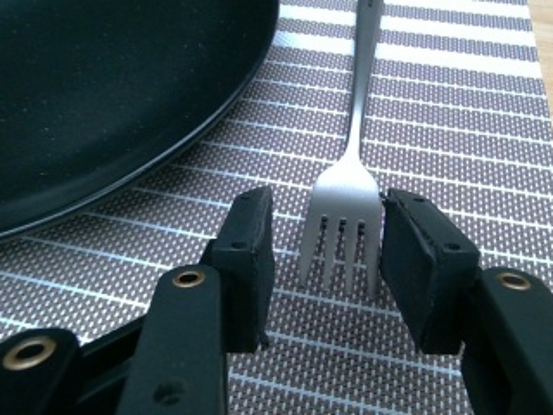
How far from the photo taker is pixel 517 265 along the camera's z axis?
11.2 centimetres

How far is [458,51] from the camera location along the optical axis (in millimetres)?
166

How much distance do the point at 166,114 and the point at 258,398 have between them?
0.322 ft

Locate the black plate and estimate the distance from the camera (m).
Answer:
(63, 95), 0.150 m

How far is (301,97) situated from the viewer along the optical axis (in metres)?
0.154

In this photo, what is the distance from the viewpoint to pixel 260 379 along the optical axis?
3.94 inches

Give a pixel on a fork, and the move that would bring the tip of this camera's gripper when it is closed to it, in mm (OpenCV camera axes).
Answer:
[344,227], offset (3, -3, -9)

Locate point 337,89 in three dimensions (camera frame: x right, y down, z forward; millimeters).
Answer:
(26, -50, 156)

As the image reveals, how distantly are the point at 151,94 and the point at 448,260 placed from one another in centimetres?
12.5

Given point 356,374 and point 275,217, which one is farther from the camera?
point 275,217

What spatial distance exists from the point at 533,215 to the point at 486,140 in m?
0.034

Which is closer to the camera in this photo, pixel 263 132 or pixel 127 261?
pixel 127 261

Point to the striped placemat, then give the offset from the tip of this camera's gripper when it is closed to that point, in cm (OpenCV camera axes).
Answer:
[470, 130], offset (6.0, -3.8, 2.9)

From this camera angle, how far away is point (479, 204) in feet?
0.405

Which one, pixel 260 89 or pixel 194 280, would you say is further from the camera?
pixel 260 89

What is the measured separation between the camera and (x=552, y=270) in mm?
110

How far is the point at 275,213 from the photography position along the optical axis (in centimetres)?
12.6

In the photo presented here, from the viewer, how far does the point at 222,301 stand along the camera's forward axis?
0.067m

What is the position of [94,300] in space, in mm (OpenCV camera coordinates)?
(-54, 28, 114)
